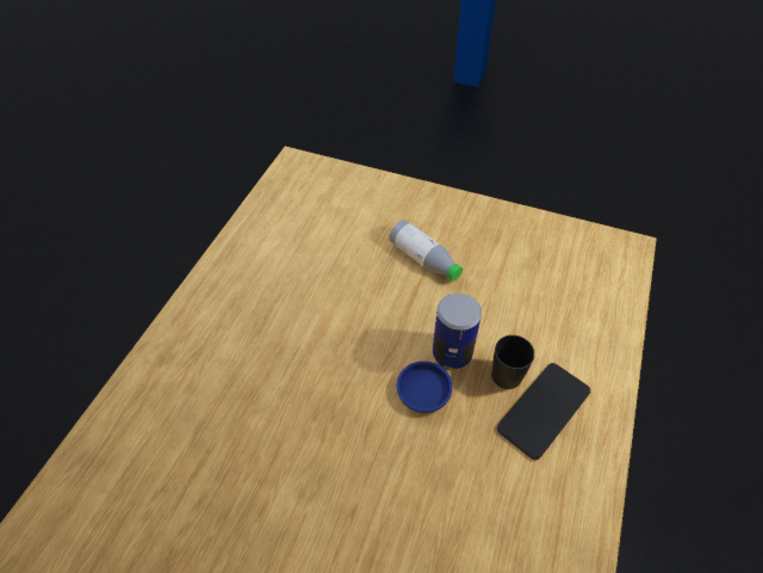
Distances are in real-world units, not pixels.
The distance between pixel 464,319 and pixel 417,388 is 14.3 cm.
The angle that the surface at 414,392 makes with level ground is 0 deg.
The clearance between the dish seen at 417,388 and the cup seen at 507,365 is 6.6 cm.
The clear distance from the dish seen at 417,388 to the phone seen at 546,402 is 8.0 cm.
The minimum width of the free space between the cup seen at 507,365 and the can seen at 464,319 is 3.1 cm.
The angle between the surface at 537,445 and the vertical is 89 deg.
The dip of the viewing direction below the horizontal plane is 52 deg.
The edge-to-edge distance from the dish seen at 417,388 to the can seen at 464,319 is 0.8 cm.
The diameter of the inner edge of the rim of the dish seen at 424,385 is 7.8 cm.
